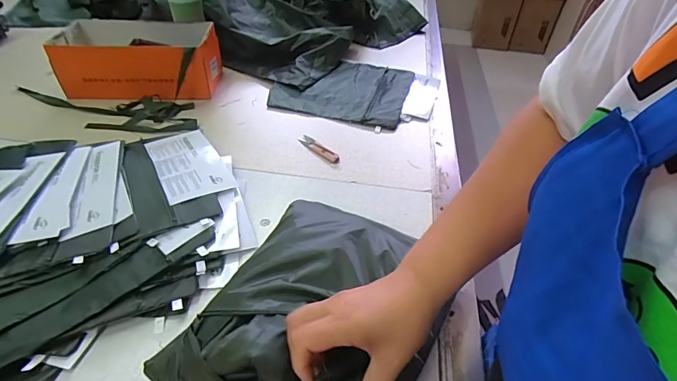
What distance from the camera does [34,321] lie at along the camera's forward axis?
41.5 centimetres

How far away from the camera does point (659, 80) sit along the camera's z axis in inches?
6.38

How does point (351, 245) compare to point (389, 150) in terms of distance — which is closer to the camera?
point (351, 245)

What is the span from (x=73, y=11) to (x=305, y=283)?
3.941ft

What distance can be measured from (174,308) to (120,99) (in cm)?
54.4

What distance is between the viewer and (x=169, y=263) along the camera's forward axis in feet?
1.55

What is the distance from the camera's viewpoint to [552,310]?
6.72 inches

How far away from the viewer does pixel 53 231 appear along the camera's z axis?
0.50m

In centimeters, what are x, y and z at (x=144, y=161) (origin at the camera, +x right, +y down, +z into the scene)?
(-31.7, -4.8, 63.1)

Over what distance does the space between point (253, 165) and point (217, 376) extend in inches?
15.76

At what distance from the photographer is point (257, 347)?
12.35 inches

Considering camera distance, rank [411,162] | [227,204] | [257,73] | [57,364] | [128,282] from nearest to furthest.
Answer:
[57,364], [128,282], [227,204], [411,162], [257,73]

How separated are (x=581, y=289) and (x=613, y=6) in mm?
219

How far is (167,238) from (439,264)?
35.7 cm

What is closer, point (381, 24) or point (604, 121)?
point (604, 121)

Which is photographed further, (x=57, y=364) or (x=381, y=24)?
(x=381, y=24)

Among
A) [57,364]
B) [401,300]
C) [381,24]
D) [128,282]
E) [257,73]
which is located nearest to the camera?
[401,300]

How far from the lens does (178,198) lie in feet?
1.83

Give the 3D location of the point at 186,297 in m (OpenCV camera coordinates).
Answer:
(-0.180, 0.127, 0.456)

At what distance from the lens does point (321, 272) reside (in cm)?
41.6

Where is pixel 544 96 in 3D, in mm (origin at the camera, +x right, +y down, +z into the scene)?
(168, -77, 315)

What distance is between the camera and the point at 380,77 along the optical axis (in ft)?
3.19

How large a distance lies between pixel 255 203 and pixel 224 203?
0.155ft
